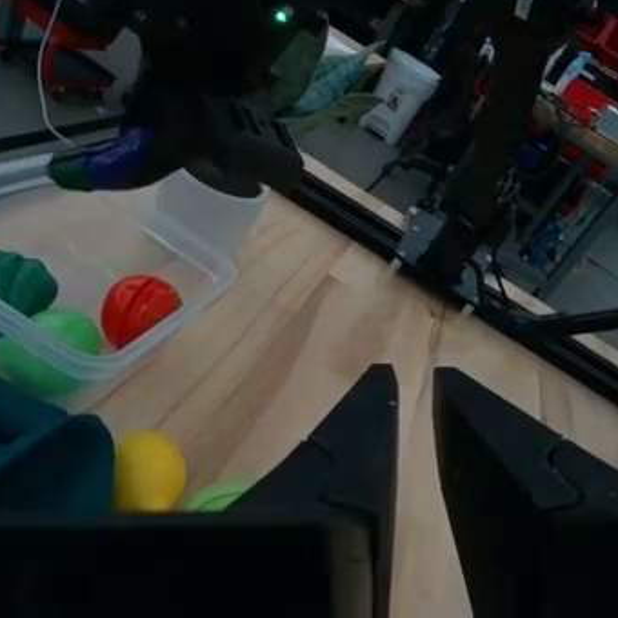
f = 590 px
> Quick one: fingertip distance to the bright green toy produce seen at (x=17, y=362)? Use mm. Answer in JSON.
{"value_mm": 302}
